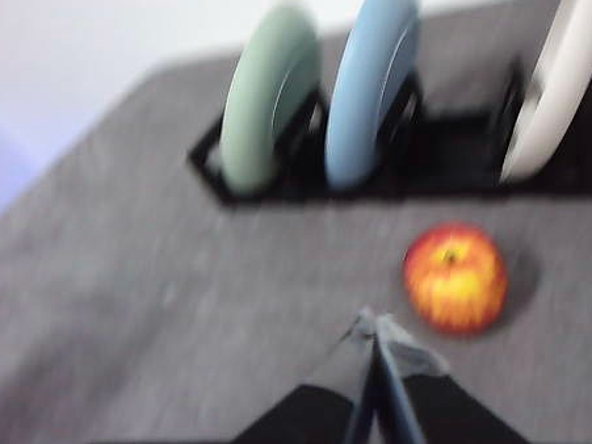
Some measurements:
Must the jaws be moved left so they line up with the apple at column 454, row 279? nope
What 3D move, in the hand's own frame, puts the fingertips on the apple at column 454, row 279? 51 millimetres right, 102 millimetres down and 223 millimetres forward
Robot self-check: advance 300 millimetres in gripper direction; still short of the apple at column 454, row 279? nope
